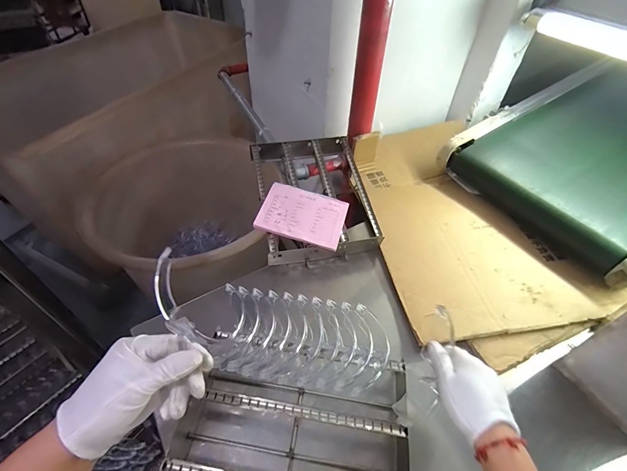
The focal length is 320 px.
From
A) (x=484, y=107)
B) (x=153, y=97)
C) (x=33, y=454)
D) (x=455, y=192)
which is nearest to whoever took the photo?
(x=33, y=454)

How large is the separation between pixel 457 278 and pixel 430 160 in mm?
400

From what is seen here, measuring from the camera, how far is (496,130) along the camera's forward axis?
0.864 meters

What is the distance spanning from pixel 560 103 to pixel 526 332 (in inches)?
28.11

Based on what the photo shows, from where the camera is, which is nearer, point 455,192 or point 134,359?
point 134,359

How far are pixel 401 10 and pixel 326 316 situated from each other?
2.494ft

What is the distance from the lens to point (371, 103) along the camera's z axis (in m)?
0.770

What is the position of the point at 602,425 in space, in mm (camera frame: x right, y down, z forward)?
(456, 299, 508)

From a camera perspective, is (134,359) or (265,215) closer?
(134,359)

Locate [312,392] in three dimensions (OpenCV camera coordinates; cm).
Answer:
(-0.2, 25.3, 51.9)

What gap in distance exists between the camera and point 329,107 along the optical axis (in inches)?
32.51

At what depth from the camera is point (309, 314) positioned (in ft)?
1.770

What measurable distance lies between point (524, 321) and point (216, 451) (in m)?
0.570

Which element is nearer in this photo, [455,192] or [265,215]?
[265,215]

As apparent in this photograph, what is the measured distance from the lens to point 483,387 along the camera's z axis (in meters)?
0.357

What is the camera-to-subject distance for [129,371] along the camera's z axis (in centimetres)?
29.0

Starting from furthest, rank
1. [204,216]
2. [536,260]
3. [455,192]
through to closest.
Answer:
[204,216] → [455,192] → [536,260]

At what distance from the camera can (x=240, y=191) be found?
60.01 inches

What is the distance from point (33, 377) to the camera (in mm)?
663

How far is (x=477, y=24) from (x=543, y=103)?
0.291 meters

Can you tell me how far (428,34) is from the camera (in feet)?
2.855

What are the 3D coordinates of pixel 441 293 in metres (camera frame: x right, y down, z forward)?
(0.255, 0.114, 0.639)

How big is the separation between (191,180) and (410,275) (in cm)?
103.6
